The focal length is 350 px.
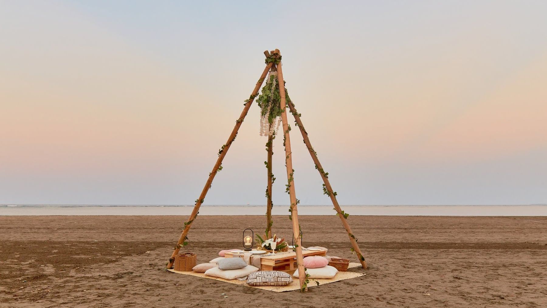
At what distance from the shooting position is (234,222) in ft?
79.5

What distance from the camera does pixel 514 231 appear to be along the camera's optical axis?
17.6 meters

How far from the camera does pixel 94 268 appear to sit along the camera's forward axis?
8.71 meters

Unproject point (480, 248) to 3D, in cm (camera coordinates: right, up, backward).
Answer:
(698, -319, -1195)

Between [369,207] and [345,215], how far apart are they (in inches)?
2187

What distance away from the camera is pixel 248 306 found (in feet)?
18.1

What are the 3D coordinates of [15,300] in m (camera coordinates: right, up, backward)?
(-4.23, -2.41, -5.81)

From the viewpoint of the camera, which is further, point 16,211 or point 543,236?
point 16,211

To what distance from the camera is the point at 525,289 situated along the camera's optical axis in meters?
6.56

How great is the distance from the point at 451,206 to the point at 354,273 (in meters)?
69.1

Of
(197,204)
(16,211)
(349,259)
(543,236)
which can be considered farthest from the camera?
(16,211)

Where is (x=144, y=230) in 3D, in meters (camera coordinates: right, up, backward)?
(-6.75, -4.00, -18.58)

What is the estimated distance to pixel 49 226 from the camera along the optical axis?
20125mm

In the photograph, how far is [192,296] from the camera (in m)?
6.07

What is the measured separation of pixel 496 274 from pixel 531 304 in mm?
2471

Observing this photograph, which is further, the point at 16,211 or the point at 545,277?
the point at 16,211

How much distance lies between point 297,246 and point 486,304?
10.3ft

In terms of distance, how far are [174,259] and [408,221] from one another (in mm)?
20010

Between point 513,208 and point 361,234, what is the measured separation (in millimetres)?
51798

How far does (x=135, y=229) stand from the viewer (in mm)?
18969

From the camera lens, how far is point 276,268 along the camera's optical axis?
7602mm

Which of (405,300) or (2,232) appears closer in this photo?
(405,300)

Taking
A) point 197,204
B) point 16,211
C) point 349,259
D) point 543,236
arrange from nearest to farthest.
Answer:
point 197,204
point 349,259
point 543,236
point 16,211
